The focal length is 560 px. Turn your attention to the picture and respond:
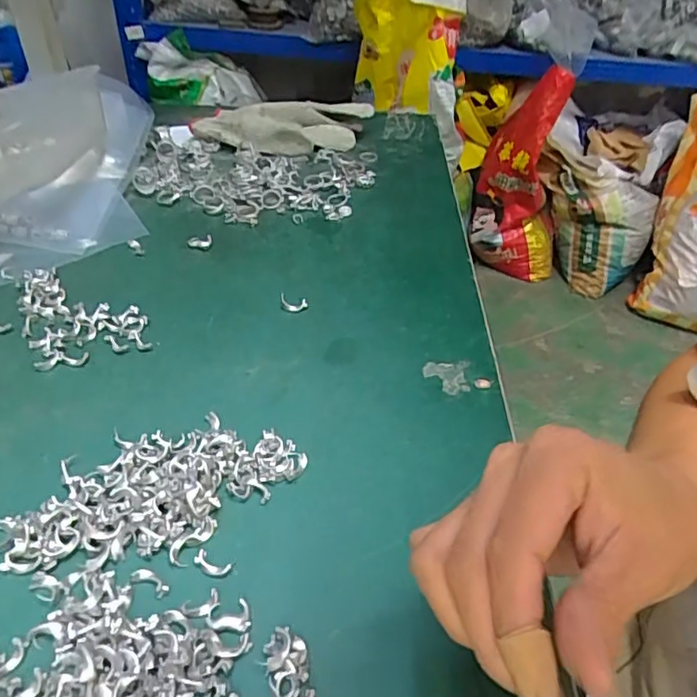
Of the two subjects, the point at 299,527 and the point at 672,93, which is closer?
the point at 299,527

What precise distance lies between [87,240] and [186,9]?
3.814 ft

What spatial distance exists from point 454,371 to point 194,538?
0.20 meters

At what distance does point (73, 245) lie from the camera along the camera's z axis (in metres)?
0.47

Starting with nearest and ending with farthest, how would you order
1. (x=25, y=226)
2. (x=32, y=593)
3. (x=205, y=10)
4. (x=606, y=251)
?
(x=32, y=593), (x=25, y=226), (x=205, y=10), (x=606, y=251)

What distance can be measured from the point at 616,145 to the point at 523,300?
0.63 meters

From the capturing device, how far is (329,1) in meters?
1.53

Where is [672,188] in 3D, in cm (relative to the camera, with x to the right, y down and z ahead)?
(95.7, -47.2, 166.3)

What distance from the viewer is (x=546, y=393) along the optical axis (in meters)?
1.43

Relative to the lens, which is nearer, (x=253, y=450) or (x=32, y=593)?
(x=32, y=593)

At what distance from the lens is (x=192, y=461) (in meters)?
0.31

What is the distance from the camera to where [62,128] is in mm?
554

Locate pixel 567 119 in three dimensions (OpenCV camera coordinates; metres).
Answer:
(0.696, -0.729, 1.788)

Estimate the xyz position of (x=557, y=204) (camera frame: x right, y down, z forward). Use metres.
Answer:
(0.653, -0.450, 1.760)

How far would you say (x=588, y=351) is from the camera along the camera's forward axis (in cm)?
157.4

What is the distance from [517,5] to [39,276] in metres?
1.80

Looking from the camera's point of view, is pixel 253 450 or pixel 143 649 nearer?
pixel 143 649

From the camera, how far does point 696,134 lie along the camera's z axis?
1640 mm

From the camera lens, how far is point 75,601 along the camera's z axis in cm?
26.2

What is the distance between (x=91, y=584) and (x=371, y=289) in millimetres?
285

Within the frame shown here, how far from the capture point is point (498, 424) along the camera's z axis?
1.170 feet

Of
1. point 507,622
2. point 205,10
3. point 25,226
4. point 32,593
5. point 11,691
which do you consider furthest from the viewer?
point 205,10

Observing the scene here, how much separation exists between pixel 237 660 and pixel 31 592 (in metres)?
0.10
